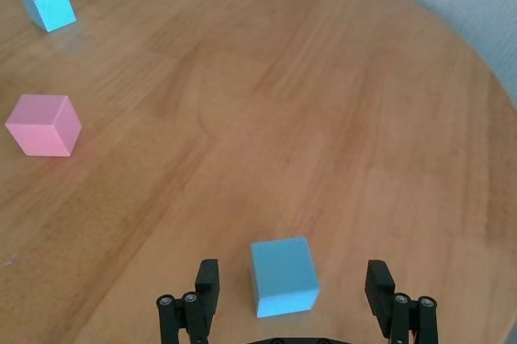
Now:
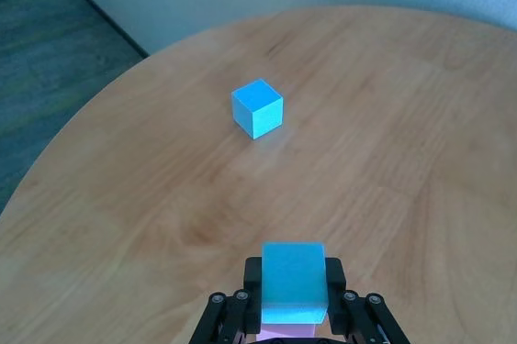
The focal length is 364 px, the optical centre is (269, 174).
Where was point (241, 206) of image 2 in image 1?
[29, 75]
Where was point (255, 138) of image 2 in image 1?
[50, 31]
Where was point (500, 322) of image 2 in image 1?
[231, 122]
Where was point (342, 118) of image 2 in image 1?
[133, 14]
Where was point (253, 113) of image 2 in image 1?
[36, 1]
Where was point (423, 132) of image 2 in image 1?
[201, 18]
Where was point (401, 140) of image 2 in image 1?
[180, 24]
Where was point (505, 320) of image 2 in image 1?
[236, 120]
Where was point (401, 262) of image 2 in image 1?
[162, 96]
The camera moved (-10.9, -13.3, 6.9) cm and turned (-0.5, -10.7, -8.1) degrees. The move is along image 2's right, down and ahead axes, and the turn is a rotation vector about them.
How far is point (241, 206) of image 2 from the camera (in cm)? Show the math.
Match in image 1: (29, 75)
Lens distortion: small
With the camera's turn undone = (29, 75) rotated by (0.5, 10.7, 8.1) degrees = (131, 55)
Disparity in y = 55 − 206 = -151 px
Pixels from centre = 55 − 174 = -119 px
Depth = (focal length × move down − pixels from centre × move ahead) ÷ disparity = (364 × (-13.3) − (-119) × 6.9) ÷ (-151) = (-4841.2 − (-821.1)) ÷ (-151) = -4020.1 ÷ (-151) = 26.6 cm
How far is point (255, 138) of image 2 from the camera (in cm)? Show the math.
Match in image 1: (50, 31)
Lens distortion: small
With the camera's turn undone = (50, 31) rotated by (0.5, 10.7, 8.1) degrees = (153, 17)
Disparity in y = 17 − 138 = -121 px
Pixels from centre = 17 − 174 = -157 px
Depth = (focal length × move down − pixels from centre × move ahead) ÷ disparity = (364 × (-13.3) − (-157) × 6.9) ÷ (-121) = (-4841.2 − (-1083.3)) ÷ (-121) = -3757.9 ÷ (-121) = 31.1 cm
